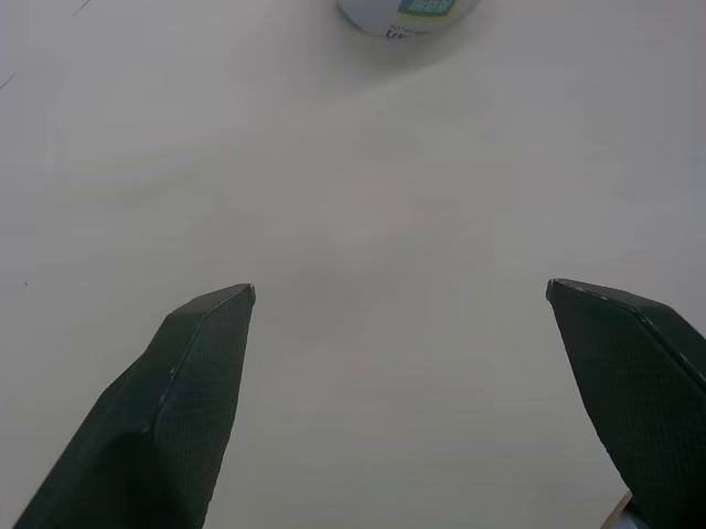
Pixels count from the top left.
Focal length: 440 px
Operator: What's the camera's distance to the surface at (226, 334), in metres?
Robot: Roughly 0.082 metres from the viewpoint.
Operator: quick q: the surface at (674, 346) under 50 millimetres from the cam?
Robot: No
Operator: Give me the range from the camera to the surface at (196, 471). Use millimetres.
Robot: It's roughly 66 millimetres from the lens.
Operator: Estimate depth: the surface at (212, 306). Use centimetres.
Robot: The camera is 7.8 centimetres from the surface at (212, 306).
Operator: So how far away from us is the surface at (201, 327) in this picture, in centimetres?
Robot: Looks like 7.0 centimetres.
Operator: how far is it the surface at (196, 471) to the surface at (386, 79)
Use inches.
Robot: Roughly 7.9 inches.
